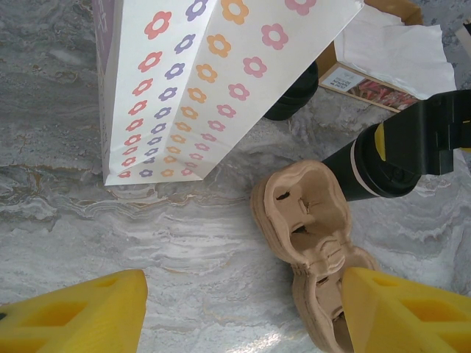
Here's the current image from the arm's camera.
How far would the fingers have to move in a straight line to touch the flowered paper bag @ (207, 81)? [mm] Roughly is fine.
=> My estimate: 135 mm.
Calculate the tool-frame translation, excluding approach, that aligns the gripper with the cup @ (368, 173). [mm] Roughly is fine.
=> You'd move 136 mm right and 59 mm down.
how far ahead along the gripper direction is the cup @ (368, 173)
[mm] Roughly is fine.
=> Approximately 216 mm.
